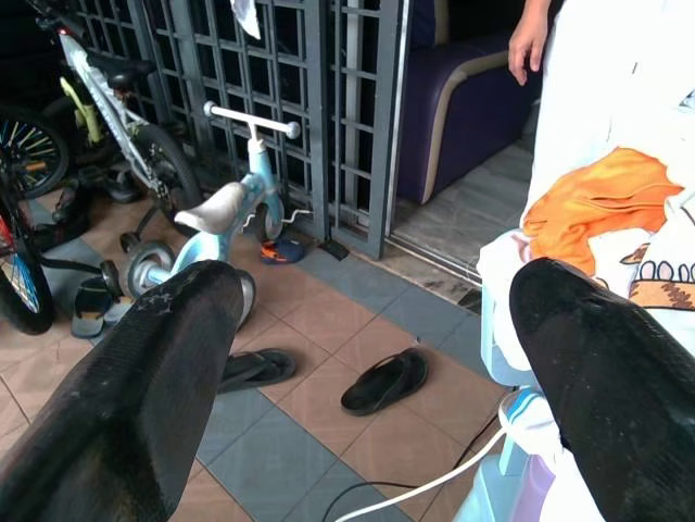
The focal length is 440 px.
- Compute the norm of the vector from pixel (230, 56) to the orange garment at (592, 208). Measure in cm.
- Estimated: 130 cm.
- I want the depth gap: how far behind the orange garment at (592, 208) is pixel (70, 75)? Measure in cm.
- It's 122 cm deeper.
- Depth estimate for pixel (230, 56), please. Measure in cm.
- 135 cm, roughly.
